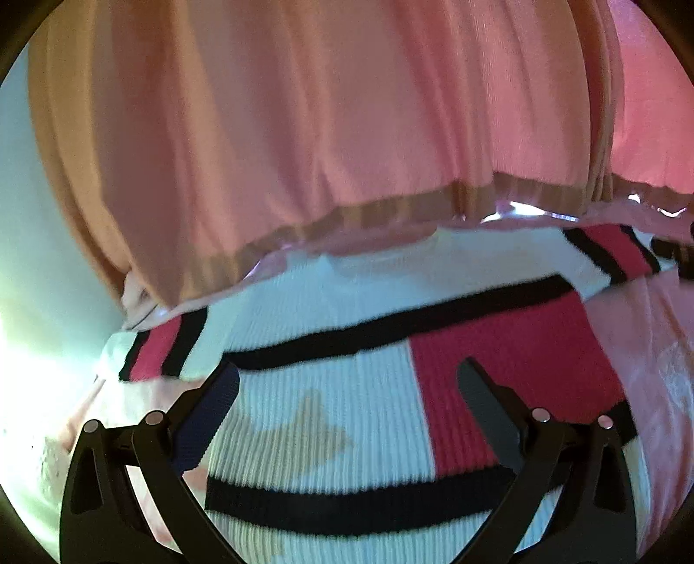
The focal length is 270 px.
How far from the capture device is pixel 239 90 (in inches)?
11.35

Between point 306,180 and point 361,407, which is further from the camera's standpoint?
point 306,180

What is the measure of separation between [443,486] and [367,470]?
6.6 cm

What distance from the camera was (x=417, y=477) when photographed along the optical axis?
0.172 metres

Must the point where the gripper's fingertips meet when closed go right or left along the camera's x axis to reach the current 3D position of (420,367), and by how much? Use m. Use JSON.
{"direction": "right", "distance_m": 0.078}

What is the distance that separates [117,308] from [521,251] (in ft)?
2.815

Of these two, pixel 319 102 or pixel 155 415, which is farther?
pixel 319 102

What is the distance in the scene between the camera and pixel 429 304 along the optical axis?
32.1 cm

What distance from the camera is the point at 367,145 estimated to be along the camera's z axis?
372mm

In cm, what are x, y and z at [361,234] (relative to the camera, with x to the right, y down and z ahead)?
(3.0, -9.0, 48.2)

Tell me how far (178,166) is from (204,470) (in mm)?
430

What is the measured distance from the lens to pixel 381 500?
0.162m

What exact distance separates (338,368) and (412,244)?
0.246 meters

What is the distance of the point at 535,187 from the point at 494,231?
13.8 centimetres

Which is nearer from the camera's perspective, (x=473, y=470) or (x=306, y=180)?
(x=473, y=470)

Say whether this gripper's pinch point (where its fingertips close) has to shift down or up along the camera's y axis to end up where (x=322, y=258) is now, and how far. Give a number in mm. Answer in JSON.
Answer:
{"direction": "up", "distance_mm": 77}

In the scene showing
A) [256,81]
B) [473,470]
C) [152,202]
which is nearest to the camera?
[473,470]

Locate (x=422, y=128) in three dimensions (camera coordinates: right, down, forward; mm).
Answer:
(122, -244, 358)

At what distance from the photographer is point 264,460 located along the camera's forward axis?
20.9cm

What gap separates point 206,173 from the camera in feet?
1.158

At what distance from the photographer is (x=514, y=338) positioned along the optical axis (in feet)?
0.808

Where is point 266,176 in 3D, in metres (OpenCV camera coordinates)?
(-0.123, -0.167, 0.381)

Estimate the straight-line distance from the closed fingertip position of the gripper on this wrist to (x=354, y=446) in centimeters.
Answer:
13.6

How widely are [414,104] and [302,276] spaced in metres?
0.327

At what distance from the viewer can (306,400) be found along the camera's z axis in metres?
0.257

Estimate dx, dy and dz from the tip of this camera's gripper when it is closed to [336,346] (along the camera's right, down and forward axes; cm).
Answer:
(-1.0, 3.9, 17.6)

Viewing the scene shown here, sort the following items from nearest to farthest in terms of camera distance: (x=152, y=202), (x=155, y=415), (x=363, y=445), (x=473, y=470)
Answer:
1. (x=155, y=415)
2. (x=473, y=470)
3. (x=363, y=445)
4. (x=152, y=202)
